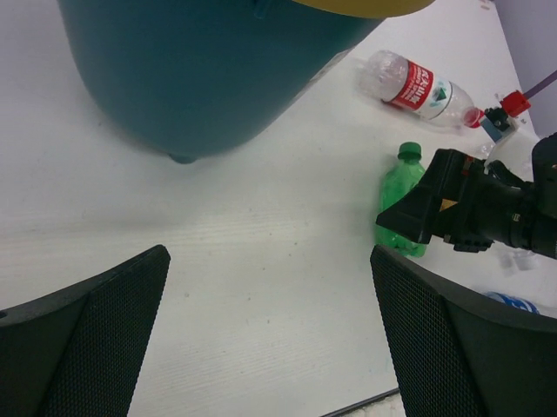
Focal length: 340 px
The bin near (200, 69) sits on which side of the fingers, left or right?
Left
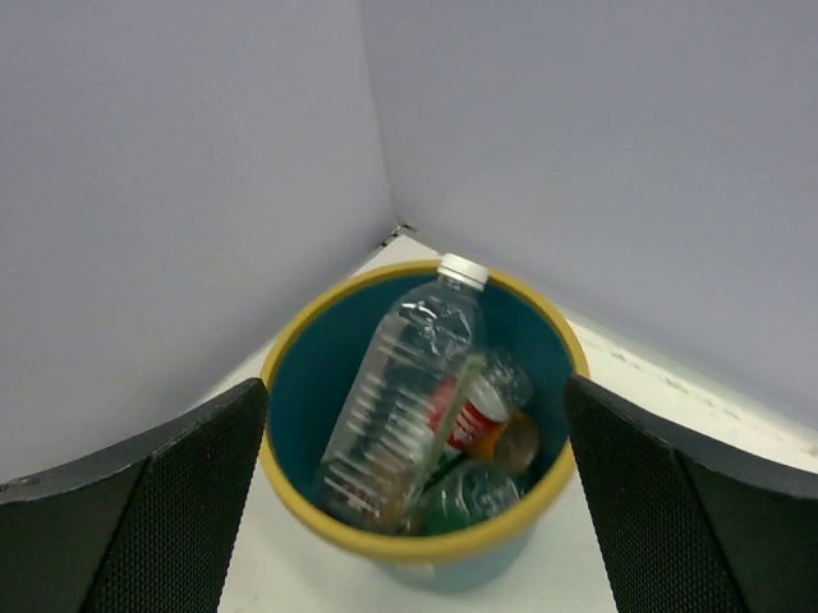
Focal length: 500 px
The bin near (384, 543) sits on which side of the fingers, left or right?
Left
